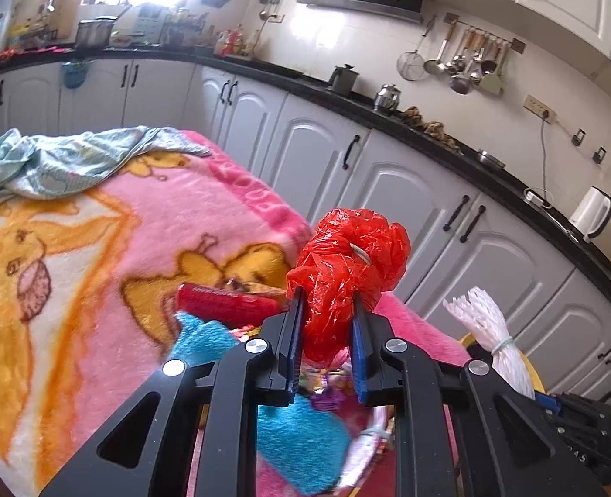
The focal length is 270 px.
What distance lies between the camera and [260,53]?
160.3cm

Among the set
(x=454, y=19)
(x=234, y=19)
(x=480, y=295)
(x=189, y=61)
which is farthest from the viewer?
(x=234, y=19)

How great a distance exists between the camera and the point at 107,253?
23.8 centimetres

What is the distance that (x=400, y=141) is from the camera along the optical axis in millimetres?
725

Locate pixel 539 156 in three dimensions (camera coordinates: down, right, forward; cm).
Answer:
(-39.8, 105.1, 81.0)

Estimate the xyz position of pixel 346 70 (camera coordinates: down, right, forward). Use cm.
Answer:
(-90.8, 19.7, 115.2)

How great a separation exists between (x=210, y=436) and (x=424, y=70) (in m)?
1.46

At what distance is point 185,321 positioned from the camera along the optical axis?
190 millimetres

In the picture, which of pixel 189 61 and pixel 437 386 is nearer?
pixel 437 386

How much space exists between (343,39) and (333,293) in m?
1.67

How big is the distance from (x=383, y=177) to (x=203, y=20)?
74.15 inches

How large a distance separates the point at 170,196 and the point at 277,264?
0.20m

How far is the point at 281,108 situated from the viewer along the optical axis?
975 mm

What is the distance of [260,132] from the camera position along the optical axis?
3.544 feet

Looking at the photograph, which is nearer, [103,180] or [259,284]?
[259,284]

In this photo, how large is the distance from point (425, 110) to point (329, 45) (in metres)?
0.74

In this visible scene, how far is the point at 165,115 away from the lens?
52.29 inches

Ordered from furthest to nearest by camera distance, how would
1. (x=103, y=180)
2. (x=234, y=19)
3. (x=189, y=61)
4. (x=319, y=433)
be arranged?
(x=234, y=19), (x=189, y=61), (x=103, y=180), (x=319, y=433)

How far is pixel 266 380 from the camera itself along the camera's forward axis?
0.07m

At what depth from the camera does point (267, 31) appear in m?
1.51

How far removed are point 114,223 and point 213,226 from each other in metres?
0.14

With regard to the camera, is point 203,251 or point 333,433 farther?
point 203,251

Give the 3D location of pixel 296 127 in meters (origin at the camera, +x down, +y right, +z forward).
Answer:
(-0.458, -0.038, 0.953)
